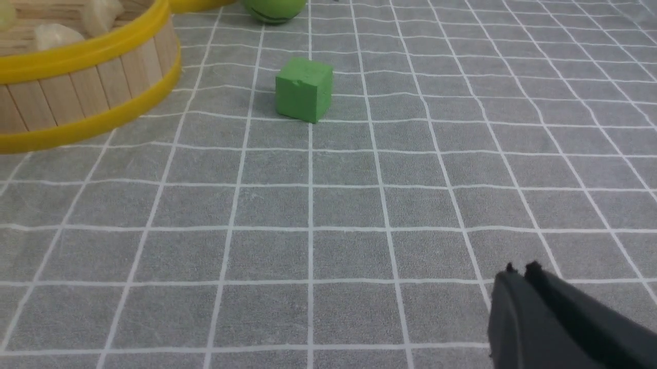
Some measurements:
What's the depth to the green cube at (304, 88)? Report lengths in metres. 0.349
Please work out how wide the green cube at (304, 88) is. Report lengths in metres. 0.047
